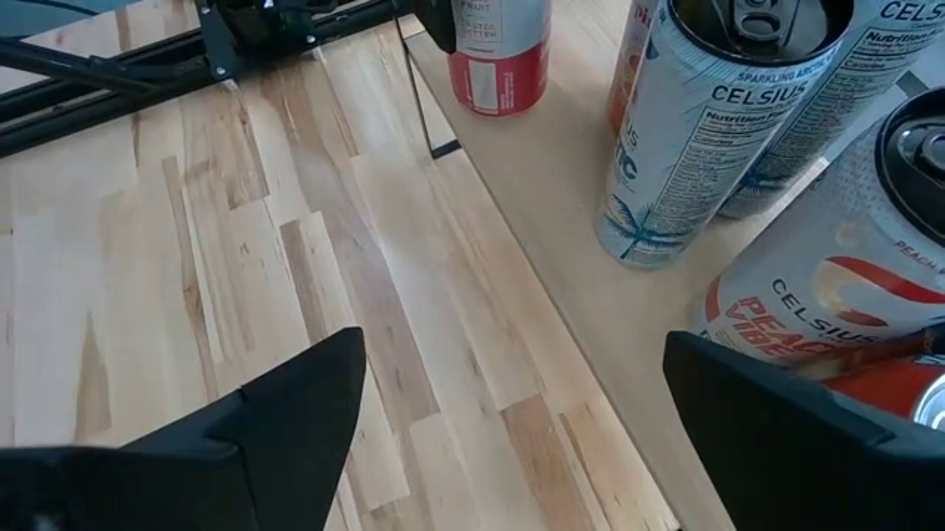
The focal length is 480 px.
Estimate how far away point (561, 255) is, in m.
0.286
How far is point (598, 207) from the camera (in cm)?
28.3
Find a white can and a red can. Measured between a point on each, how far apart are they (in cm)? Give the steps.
White can: at (719, 90), depth ≈ 14.9 cm
Red can: at (504, 27), depth ≈ 25.0 cm
Difference in the image plane ≈ 9.4 cm
Depth difference = 25.0 - 14.9 = 10.1 cm
Distance = √(difference in the image plane² + depth difference²) = √(9.4² + 10.1²) = 13.8 cm
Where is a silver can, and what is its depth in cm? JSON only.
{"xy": [897, 27], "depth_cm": 16.1}
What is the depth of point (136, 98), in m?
0.545
